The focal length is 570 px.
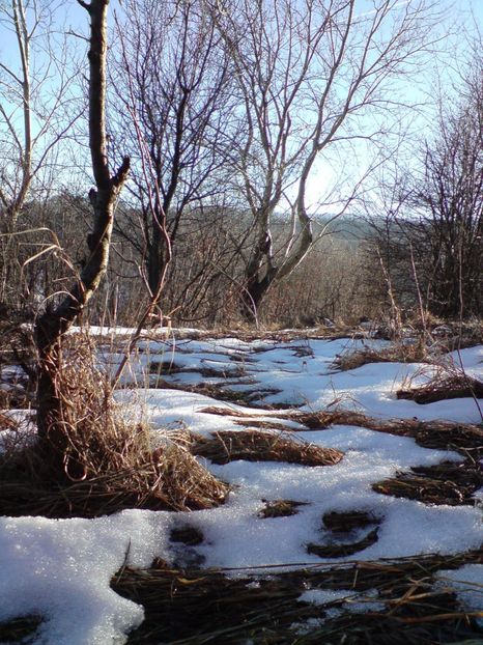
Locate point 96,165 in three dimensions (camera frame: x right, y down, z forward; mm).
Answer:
(-489, -531, 1920)

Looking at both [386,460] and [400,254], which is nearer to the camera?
[386,460]

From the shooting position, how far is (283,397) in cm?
341

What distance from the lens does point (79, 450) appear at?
1882mm

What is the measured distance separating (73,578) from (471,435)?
68.3 inches

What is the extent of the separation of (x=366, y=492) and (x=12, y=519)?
1.09 metres

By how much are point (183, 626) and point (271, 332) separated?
17.1 ft

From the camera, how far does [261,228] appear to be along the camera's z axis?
11.6 m

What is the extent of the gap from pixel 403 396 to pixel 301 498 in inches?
58.4

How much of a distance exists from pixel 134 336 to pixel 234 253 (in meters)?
8.66

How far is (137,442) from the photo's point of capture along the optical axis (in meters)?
1.91

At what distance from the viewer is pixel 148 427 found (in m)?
1.94

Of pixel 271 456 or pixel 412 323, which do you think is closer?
pixel 271 456

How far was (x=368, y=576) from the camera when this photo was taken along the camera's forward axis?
4.64ft

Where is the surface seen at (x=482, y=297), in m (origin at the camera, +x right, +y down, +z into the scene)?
(3.77, -0.40, 8.88)

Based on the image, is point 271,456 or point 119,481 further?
point 271,456

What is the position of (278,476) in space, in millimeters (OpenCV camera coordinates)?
(131, 550, 2027)

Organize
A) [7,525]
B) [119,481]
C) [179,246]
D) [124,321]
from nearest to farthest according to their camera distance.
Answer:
[7,525], [119,481], [124,321], [179,246]

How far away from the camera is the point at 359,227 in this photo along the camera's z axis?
1231cm

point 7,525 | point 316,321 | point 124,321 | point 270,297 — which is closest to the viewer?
point 7,525

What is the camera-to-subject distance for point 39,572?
1.40 metres

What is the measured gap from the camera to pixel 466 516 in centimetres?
166

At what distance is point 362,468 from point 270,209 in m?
10.0
